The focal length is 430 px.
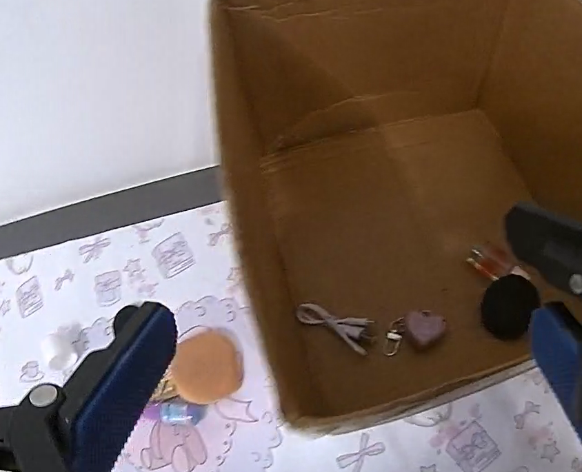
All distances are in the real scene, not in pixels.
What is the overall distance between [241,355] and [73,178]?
0.845 ft

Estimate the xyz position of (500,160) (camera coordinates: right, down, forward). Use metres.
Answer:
(0.213, -0.074, 0.393)

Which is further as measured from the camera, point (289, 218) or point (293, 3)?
point (289, 218)

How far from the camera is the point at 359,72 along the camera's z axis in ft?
1.165

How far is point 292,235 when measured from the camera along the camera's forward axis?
15.37 inches

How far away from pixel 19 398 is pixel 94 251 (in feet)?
0.608

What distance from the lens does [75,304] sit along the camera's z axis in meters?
0.397

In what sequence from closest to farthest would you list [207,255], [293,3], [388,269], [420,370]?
[293,3] → [420,370] → [388,269] → [207,255]

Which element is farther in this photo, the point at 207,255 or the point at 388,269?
the point at 207,255

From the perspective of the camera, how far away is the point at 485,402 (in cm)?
31.4

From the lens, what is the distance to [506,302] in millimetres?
320

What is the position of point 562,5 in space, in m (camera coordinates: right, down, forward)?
(0.204, -0.173, 0.240)

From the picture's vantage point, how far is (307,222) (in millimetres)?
393

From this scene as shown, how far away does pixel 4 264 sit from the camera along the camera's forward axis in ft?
1.403

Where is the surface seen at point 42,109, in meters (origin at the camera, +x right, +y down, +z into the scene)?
(-0.229, -0.104, 0.326)

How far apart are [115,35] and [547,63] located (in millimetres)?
351

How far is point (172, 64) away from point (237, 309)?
0.716 ft

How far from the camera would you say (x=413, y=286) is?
1.161ft

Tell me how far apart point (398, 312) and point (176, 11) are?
0.980 feet

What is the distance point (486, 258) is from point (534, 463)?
0.193 metres

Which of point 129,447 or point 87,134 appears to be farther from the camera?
point 87,134

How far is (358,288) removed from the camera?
1.185ft

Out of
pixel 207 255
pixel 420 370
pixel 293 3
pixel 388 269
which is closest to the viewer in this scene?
pixel 293 3
